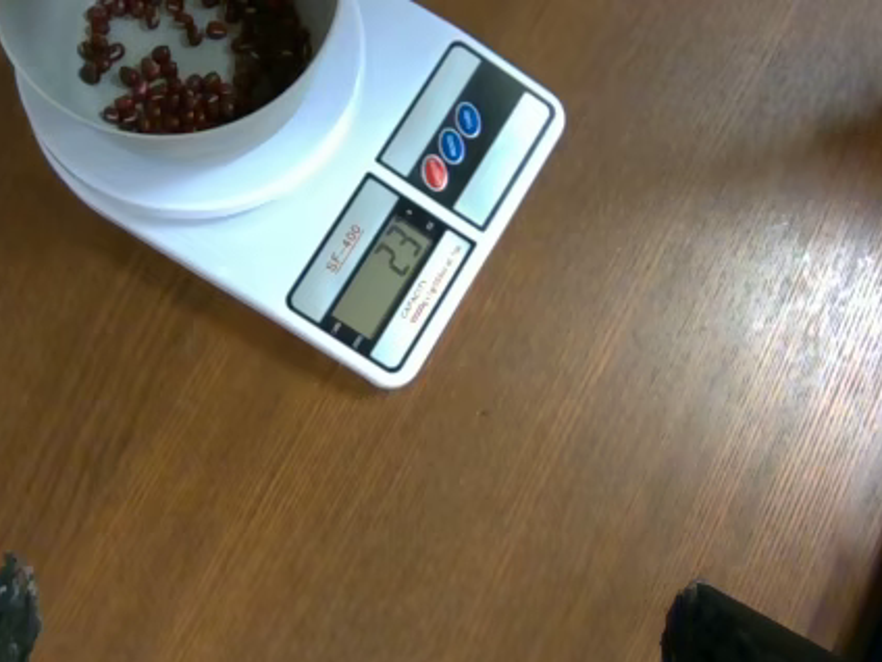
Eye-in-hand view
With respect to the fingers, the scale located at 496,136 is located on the right.
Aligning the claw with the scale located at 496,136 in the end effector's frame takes 5.9 cm right and 3.6 cm up.
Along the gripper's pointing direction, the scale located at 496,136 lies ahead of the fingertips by 24.2 cm.
